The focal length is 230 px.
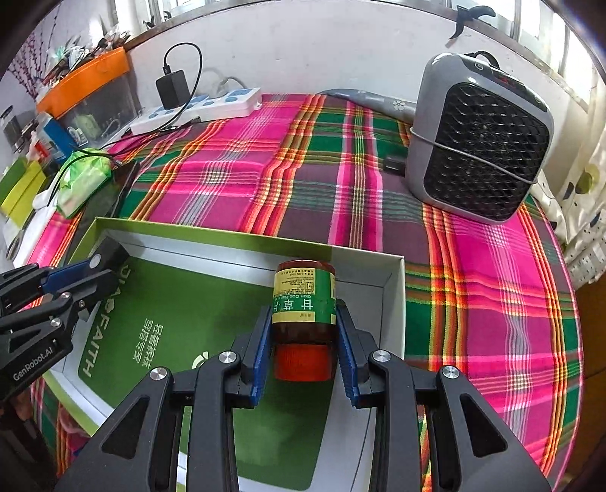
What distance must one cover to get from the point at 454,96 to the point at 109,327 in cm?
28.4

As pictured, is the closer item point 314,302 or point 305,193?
point 314,302

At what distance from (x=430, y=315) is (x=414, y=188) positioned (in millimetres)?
102

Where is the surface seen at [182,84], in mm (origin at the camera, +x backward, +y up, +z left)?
(-277, 287, 201)

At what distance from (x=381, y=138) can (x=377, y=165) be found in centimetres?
6.2

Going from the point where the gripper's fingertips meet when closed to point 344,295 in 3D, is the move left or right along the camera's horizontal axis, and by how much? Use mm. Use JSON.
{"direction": "right", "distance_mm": 24}

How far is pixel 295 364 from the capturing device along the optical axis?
0.302ft

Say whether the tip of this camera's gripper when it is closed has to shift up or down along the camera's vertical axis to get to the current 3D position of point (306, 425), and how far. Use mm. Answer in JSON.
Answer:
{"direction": "down", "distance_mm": 52}

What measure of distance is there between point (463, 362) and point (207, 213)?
0.713 ft

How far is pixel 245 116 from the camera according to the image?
0.948 ft

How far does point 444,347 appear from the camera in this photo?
11.4cm

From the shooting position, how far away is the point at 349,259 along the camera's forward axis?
12.0 cm

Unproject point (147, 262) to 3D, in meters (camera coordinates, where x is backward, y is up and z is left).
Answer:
(-0.154, -0.007, 0.120)

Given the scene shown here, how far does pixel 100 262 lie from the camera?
4.73 inches

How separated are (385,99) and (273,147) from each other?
0.18 metres

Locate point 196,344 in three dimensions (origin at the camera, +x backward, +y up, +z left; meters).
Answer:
(-0.121, -0.054, 0.062)

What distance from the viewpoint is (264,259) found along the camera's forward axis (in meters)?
0.14

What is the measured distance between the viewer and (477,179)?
0.426 ft

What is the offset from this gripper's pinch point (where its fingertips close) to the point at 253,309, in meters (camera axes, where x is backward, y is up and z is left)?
(-0.003, 0.004, 0.029)

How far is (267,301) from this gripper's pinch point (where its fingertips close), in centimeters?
2.3

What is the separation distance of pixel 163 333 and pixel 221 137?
0.23 meters

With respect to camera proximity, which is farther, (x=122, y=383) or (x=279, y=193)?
(x=279, y=193)

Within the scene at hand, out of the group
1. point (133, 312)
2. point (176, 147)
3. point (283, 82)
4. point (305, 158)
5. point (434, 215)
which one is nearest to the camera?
point (133, 312)

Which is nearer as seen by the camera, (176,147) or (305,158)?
(305,158)

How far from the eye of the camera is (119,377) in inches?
4.13

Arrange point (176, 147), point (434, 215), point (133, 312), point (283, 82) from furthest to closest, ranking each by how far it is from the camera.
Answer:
1. point (283, 82)
2. point (176, 147)
3. point (434, 215)
4. point (133, 312)

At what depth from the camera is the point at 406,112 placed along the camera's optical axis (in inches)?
9.81
